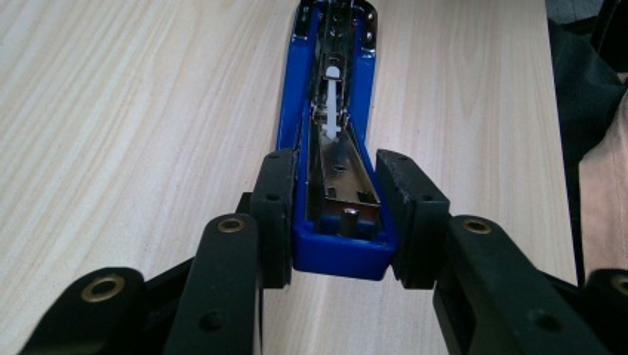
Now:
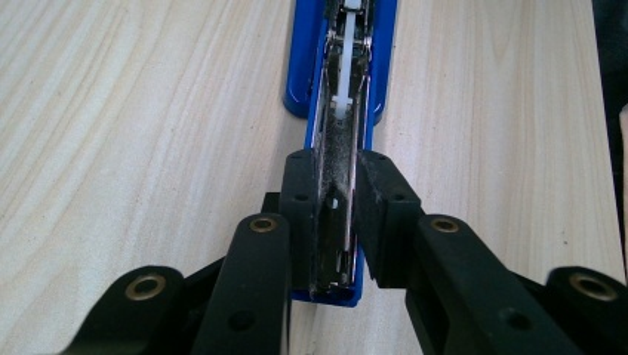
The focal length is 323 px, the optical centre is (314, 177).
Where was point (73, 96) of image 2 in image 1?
[93, 158]
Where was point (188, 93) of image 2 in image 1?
[192, 153]
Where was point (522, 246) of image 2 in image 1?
hidden
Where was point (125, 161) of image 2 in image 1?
[136, 215]
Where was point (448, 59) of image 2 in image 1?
[421, 117]
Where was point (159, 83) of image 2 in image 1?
[166, 144]
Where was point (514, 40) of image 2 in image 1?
[481, 97]
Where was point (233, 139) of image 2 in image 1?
[229, 194]
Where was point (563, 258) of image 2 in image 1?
hidden
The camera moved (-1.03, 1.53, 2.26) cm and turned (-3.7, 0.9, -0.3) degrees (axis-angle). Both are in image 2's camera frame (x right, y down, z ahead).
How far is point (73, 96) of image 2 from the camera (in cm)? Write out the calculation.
In image 1: (93, 158)
Lens distortion: small
Corrected for the turn = (93, 158) rotated by (3.7, -0.9, 0.3) degrees = (84, 135)
Disparity in y = 135 - 96 = 39 px
Pixels from centre = 135 - 177 = -42 px
Depth = (focal length × move down - pixels from centre × move ahead) / disparity = (323 × 1.53 - (-42) × 2.26) / 39 = (494.19 - (-94.92)) / 39 = 589.11 / 39 = 15.1 cm
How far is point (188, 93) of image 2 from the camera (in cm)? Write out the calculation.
In image 1: (192, 153)
Lens distortion: small
Corrected for the turn = (192, 153) rotated by (3.7, -0.9, 0.3) degrees = (185, 131)
Disparity in y = 131 - 93 = 38 px
Pixels from centre = 131 - 177 = -46 px
Depth = (focal length × move down - pixels from centre × move ahead) / disparity = (323 × 1.53 - (-46) × 2.26) / 38 = (494.19 - (-103.96)) / 38 = 598.15 / 38 = 15.7 cm
